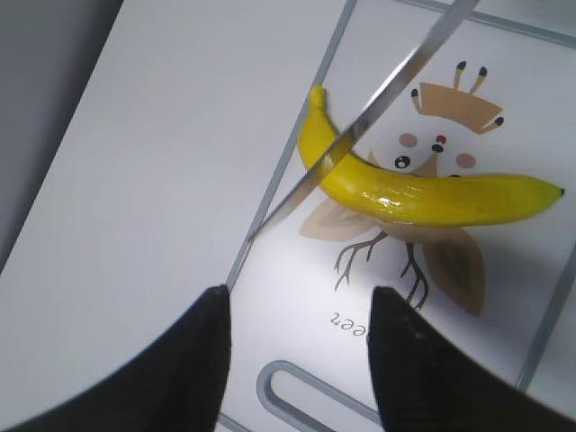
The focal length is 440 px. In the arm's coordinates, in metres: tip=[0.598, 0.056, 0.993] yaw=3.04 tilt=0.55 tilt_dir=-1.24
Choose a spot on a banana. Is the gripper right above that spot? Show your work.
Banana: pixel (387, 195)
Spot straight below the gripper: (366, 284)
Error right in the image ≈ 0.018 m
Error up in the image ≈ 0.060 m
Image right, in the arm's axes = (cos(yaw), sin(yaw)) = (cos(3.04), sin(3.04)) = (-0.995, 0.101)
Image up, in the arm's axes = (-sin(yaw), cos(yaw)) = (-0.101, -0.995)
Move = error right * image right + error up * image up = 0.018 * (-0.995, 0.101) + 0.060 * (-0.101, -0.995) = (-0.024, -0.058) m
Target = tip + move = (0.598, 0.056) + (-0.024, -0.058) = (0.574, -0.002) m
Length of the move = sqrt((-0.024)^2 + (-0.058)^2) = 0.063 m
Lined up (within 0.02 m)? 0.063 >= 0.02, so no
